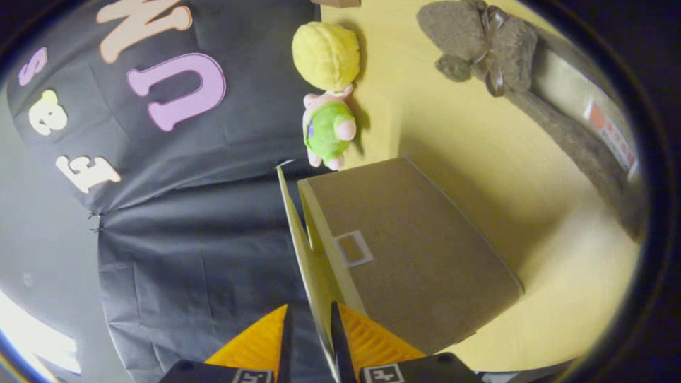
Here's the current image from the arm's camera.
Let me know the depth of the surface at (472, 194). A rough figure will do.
Roughly 28 centimetres.
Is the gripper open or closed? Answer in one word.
Open
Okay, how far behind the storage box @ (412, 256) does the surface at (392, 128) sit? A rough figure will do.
Roughly 24 centimetres.
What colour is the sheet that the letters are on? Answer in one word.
Black
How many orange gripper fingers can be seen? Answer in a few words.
Two fingers
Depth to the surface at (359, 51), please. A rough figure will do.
Roughly 44 centimetres.
